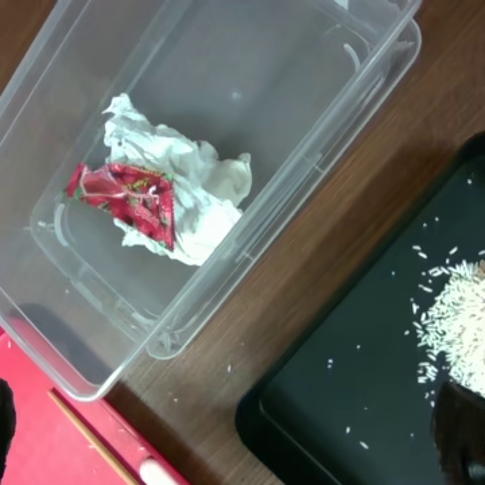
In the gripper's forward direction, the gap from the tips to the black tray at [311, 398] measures 18.0 cm.
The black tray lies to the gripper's right.
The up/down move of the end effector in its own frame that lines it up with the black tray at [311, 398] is 17.4 cm down.
